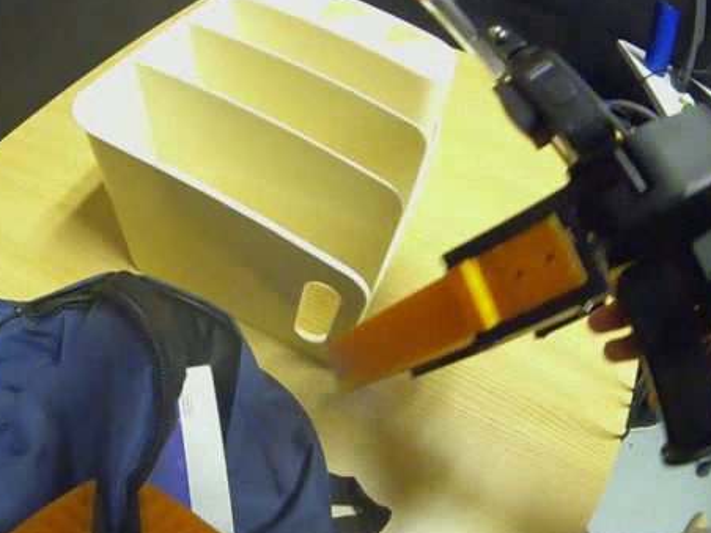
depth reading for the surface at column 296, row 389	39.5 centimetres.
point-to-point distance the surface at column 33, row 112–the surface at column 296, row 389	50.4 centimetres.
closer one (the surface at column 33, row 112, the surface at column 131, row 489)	The surface at column 131, row 489.
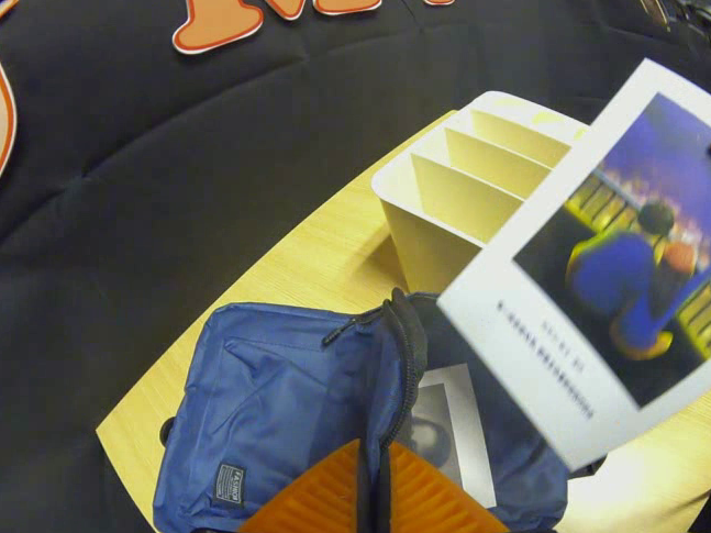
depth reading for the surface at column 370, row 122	61.5 centimetres.
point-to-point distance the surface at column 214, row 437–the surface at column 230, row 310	15.9 centimetres.
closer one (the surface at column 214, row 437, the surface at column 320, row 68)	The surface at column 214, row 437.
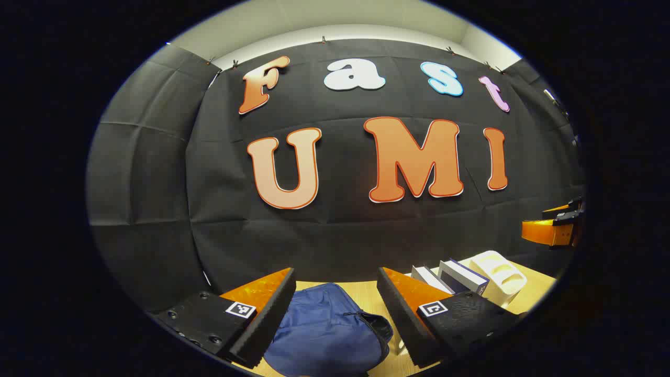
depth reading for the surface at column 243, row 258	63.8 centimetres.
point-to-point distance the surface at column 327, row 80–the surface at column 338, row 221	64.4 centimetres.
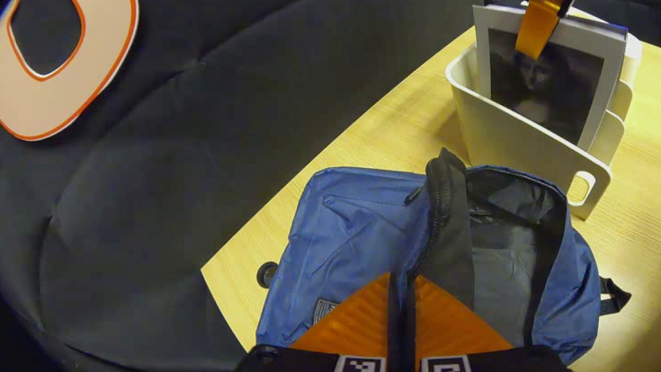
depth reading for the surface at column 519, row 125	25.9 centimetres.
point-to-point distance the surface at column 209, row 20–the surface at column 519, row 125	40.2 centimetres.
